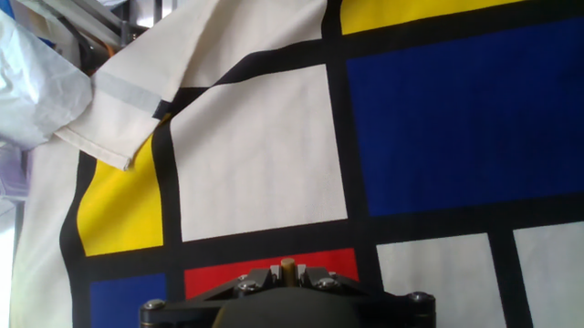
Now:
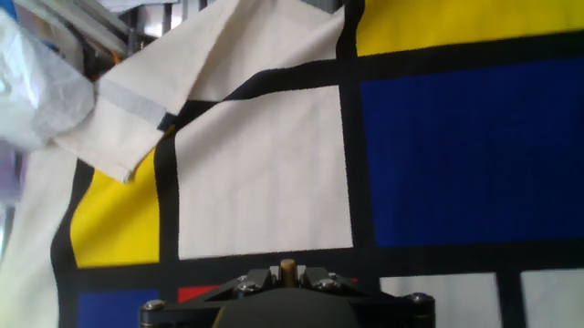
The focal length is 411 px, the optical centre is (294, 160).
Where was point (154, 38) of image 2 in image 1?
[146, 29]
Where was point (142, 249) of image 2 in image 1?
[147, 234]
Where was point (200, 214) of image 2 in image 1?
[199, 196]
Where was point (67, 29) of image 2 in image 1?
[61, 24]
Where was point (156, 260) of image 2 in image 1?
[160, 244]
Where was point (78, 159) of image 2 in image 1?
[81, 151]
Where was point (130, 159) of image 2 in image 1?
[128, 148]
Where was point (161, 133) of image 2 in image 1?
[157, 121]
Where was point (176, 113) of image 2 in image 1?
[170, 100]
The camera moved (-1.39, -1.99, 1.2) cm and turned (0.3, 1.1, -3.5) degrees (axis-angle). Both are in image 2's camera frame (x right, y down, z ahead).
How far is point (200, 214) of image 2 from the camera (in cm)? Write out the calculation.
In image 1: (199, 196)
Lens distortion: small
With the camera's turn undone = (199, 196) rotated by (-0.3, -1.1, 3.5) degrees = (189, 192)
Shift in y = 192 − 214 = -22 px
Pixels from centre = 192 − 160 = 32 px
Depth = (focal length × move down − pixels from centre × move ahead) / shift = (411 × (-1.99) − 32 × 1.2) / (-22) = (-817.89 − 38.4) / (-22) = -856.29 / (-22) = 38.9 cm
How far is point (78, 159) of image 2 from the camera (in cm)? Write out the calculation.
In image 1: (81, 151)
Lens distortion: small
With the camera's turn undone = (81, 151) rotated by (-0.3, -1.1, 3.5) degrees = (72, 140)
Shift in y = 140 − 159 = -19 px
Pixels from centre = 140 − 160 = -20 px
Depth = (focal length × move down − pixels from centre × move ahead) / shift = (411 × (-1.99) − (-20) × 1.2) / (-19) = (-817.89 − (-24)) / (-19) = -793.89 / (-19) = 41.8 cm
